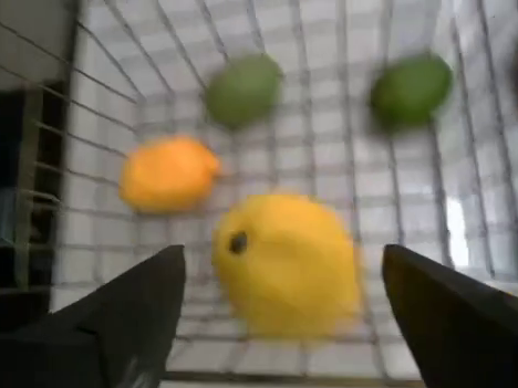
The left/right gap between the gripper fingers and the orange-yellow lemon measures 63 mm left.
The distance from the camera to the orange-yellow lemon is 227 mm.
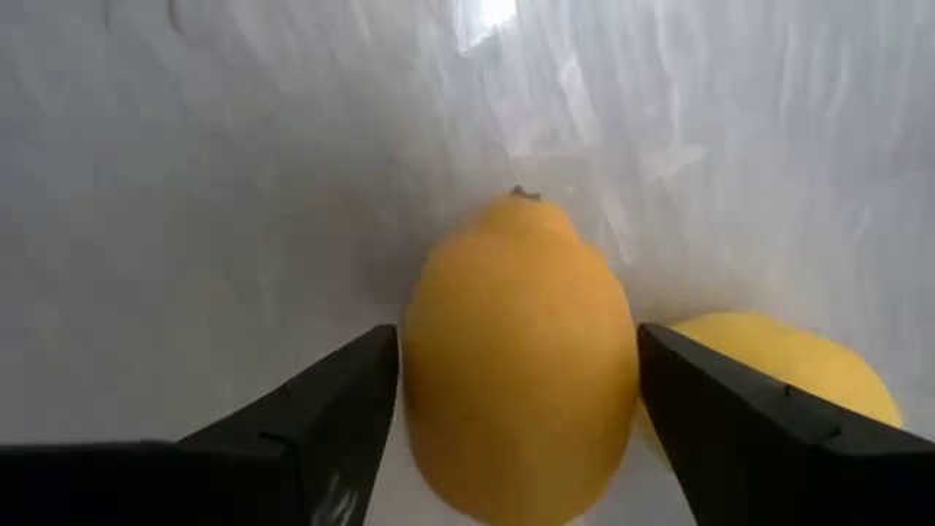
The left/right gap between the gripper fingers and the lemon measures 3 mm left.
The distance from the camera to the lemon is 82 mm.
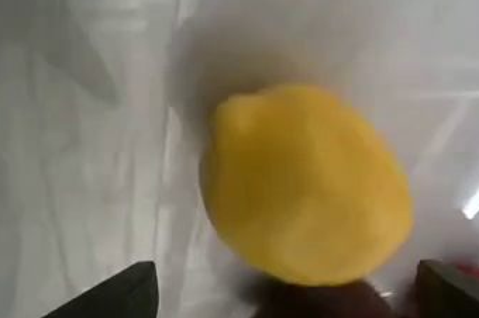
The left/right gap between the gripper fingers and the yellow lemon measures 4 mm right.
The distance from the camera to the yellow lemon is 104 mm.
